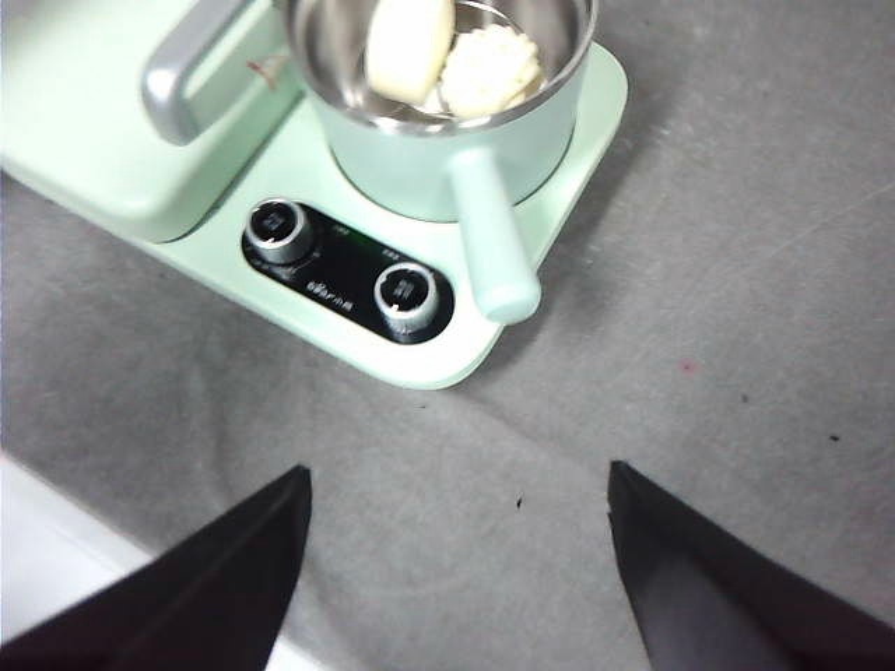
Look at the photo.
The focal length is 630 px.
Ignoring left-right and up-down, how far ahead of the fingers along the gripper's pointing direction is the smooth oblong bun at (409, 46)? Round it.
About 25 cm.
What's the camera depth reading for the ridged dome bun at (488, 67)? Round it.
Somewhere near 33 cm.
Before approaching the ridged dome bun at (488, 67), how far must I move horizontally and vertically to be lined up? Round it.
2 cm to the right and 8 cm up should do it.
How much should the hand move in the plane perpendicular to the gripper's axis to point right at the smooth oblong bun at (409, 46)? Round it.
3 cm to the left and 9 cm up in the gripper frame.
